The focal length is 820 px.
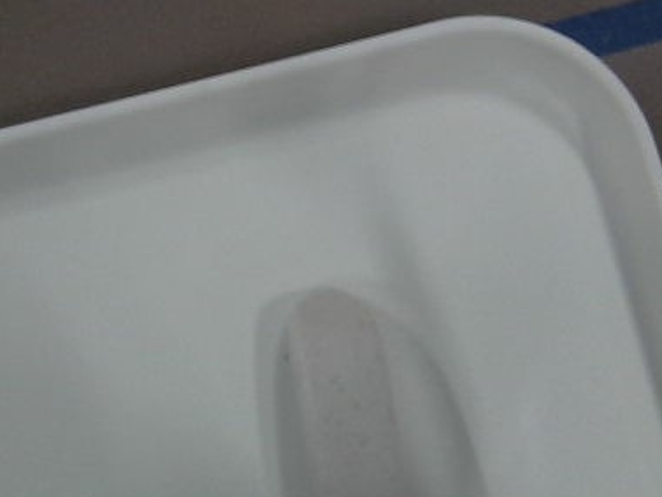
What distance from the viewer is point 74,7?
0.557 ft

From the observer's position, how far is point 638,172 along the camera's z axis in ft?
0.51

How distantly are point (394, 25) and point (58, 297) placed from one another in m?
0.09

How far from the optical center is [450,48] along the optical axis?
6.18 inches

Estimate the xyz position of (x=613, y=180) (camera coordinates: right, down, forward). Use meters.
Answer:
(0.056, -0.014, 0.161)

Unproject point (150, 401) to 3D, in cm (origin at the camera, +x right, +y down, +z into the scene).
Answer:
(-3.5, 3.0, 16.2)

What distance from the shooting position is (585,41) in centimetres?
16.9

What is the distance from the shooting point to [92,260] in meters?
0.16

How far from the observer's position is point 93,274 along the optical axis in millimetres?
164

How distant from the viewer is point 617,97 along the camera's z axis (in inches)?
6.02

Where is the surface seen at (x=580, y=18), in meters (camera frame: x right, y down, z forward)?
(0.052, -0.048, 0.169)

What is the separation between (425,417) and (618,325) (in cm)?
4.3

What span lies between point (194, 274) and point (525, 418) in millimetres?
71

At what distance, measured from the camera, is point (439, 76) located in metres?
0.16

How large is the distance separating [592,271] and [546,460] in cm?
3.8

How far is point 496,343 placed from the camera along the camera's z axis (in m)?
0.16
